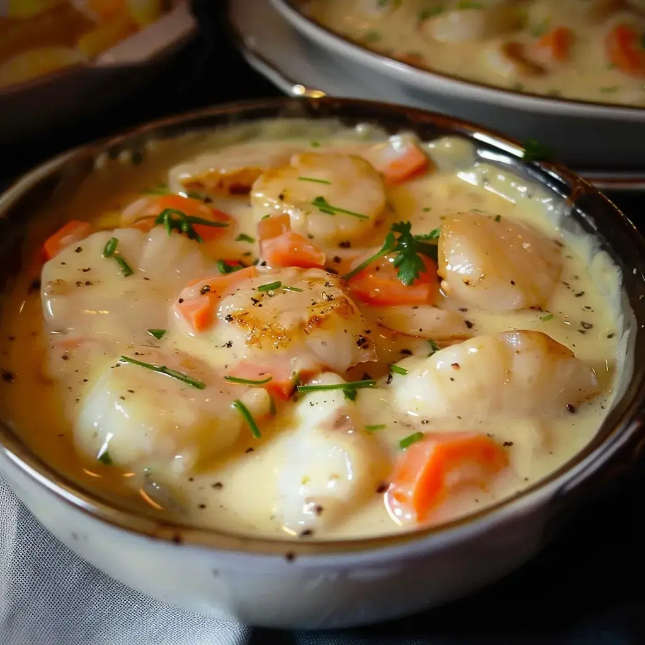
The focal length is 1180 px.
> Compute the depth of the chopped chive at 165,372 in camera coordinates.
From the lens, the chopped chive at 165,372 is about 26 cm away.
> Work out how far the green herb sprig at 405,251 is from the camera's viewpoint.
Looking through the camera, the green herb sprig at 405,251 is about 30 cm away.
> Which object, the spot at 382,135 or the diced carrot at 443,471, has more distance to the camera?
Looking at the spot at 382,135 and the diced carrot at 443,471, the one further back is the spot at 382,135.
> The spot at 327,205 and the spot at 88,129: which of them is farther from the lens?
In terms of distance to the camera, between the spot at 327,205 and the spot at 88,129 the larger belongs to the spot at 88,129.
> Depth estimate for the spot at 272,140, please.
The spot at 272,140 is at a depth of 35 cm.
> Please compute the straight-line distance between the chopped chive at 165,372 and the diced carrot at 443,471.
From the chopped chive at 165,372 to the diced carrot at 443,471 it is 7 cm.
